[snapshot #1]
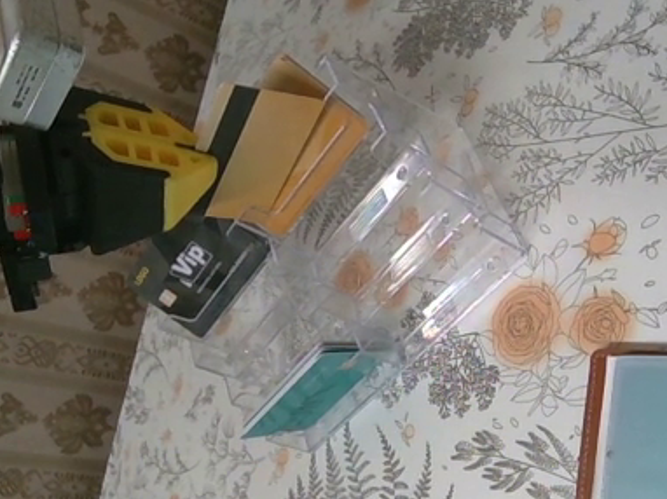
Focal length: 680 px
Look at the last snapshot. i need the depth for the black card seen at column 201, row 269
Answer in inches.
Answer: 15.8 inches
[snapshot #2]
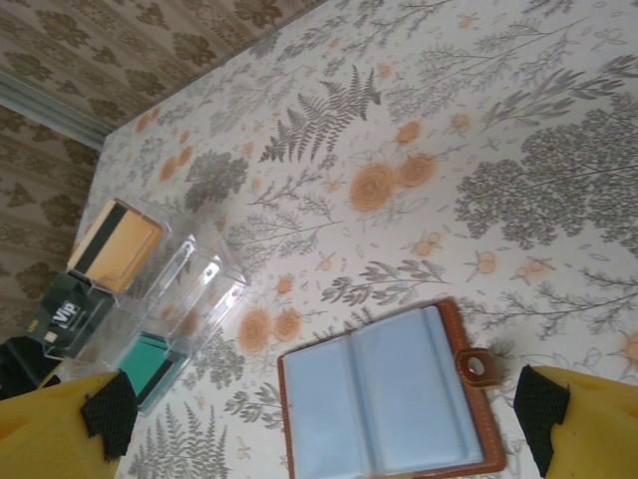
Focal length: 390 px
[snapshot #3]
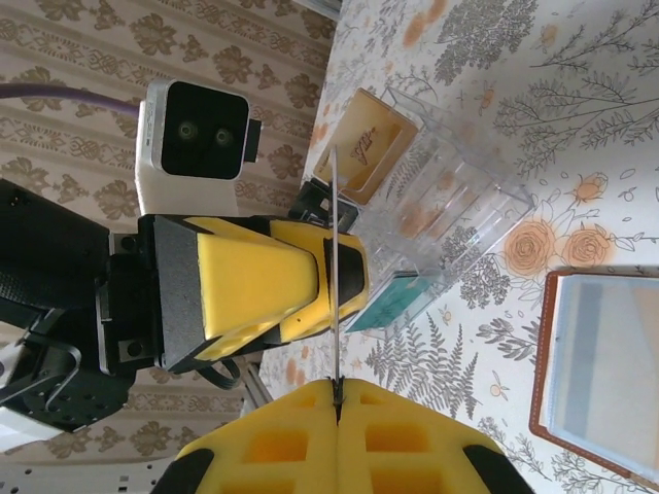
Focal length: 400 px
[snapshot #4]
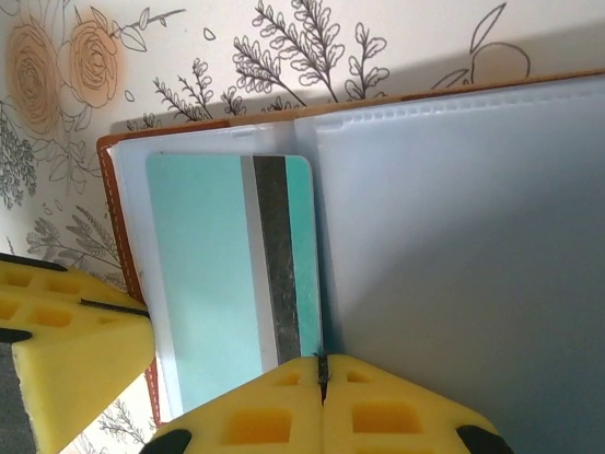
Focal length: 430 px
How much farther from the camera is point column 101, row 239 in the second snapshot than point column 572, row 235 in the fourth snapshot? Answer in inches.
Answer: 12.3 inches
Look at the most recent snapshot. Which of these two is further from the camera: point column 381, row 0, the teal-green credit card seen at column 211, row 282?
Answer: the teal-green credit card seen at column 211, row 282
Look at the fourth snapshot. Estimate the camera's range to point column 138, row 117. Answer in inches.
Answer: 5.0 inches
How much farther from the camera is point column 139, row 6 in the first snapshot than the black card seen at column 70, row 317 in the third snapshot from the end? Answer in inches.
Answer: 15.7 inches
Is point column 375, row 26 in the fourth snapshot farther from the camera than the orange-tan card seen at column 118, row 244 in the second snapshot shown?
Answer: no
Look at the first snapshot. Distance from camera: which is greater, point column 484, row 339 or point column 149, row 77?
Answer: point column 149, row 77
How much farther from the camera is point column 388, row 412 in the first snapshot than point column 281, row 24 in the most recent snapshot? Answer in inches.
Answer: 11.4 inches
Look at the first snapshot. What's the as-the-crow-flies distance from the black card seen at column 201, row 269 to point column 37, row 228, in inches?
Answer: 5.4 inches
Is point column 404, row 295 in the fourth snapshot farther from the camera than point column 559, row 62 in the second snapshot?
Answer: no
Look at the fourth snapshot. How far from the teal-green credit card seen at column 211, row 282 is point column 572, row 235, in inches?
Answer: 3.1 inches
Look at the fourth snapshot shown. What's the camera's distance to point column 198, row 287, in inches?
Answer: 4.5 inches
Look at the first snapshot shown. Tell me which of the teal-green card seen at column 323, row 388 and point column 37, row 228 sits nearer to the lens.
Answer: point column 37, row 228
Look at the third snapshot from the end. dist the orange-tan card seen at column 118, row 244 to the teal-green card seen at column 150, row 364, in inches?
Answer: 5.0 inches
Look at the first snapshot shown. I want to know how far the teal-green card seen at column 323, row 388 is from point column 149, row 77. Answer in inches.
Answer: 20.8 inches
